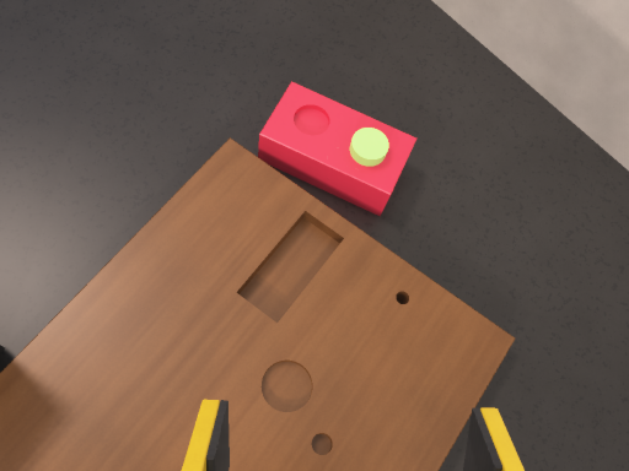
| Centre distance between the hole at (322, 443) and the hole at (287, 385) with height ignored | 2.7cm |
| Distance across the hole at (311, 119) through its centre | 1.8cm |
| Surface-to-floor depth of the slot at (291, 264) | 0.8cm |
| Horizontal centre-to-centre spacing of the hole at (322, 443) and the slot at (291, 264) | 7.8cm |
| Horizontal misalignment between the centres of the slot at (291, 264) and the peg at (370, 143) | 6.7cm |
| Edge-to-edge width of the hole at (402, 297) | 0.6cm |
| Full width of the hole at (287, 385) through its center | 2.1cm |
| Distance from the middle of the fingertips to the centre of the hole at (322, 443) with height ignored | 0.9cm |
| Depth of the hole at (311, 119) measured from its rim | 0.3cm |
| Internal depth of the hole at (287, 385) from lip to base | 0.3cm |
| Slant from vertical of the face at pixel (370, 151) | 90 deg |
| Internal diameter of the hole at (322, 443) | 0.9cm |
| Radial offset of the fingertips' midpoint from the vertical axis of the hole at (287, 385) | 3.0cm |
